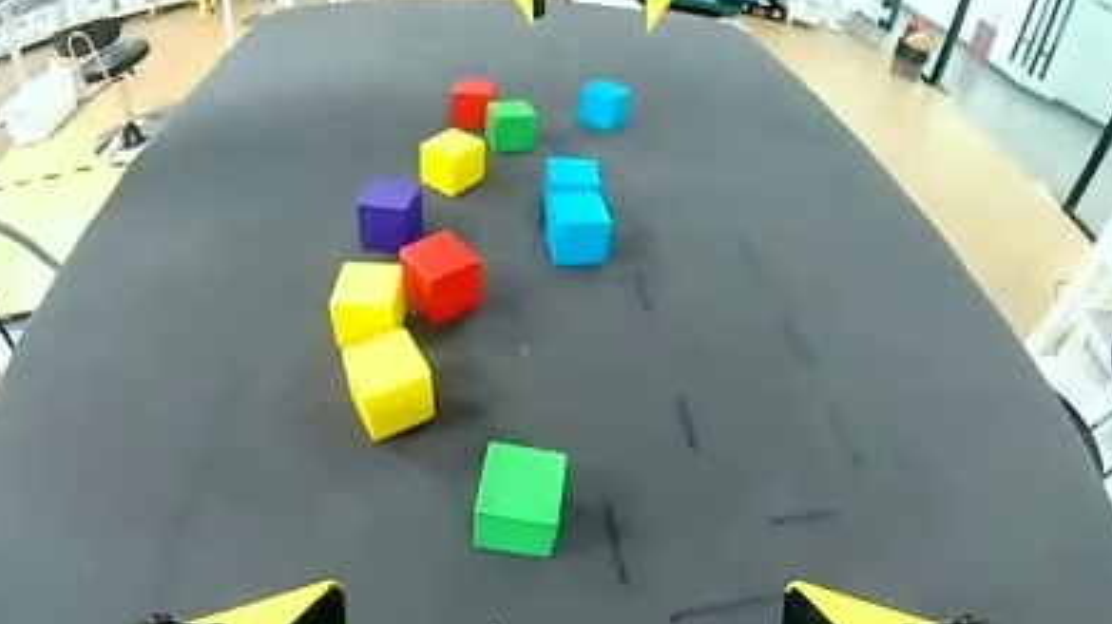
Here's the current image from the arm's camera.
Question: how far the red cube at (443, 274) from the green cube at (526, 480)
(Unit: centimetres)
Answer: 11.7 centimetres

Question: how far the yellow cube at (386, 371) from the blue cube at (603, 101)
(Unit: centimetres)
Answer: 31.7 centimetres

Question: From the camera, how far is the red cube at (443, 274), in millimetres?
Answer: 277 millimetres

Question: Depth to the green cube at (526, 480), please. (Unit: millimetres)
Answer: 212 millimetres

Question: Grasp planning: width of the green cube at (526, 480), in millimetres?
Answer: 30 millimetres

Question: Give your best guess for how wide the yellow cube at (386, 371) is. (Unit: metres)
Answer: 0.032 metres

